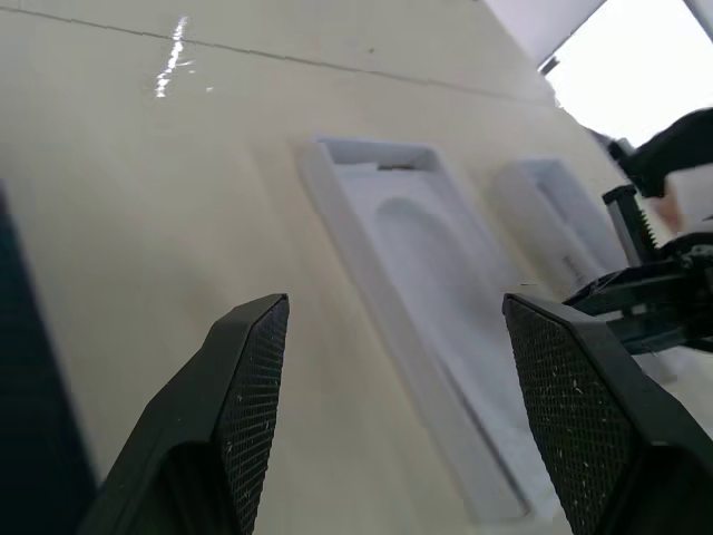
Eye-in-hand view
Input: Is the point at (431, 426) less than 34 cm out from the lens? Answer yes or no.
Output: yes
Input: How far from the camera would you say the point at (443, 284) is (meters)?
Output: 0.237 m
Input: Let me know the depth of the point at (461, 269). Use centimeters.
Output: 25.3 cm
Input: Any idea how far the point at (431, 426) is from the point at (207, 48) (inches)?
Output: 8.9 in
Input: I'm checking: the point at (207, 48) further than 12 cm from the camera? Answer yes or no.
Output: yes
